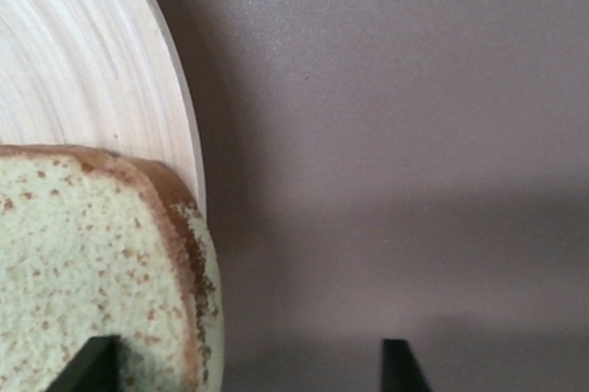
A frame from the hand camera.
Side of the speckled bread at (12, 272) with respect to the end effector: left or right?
Left
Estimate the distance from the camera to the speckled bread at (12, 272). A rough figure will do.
165 mm
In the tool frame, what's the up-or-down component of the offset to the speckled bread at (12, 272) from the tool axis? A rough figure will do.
26 mm up
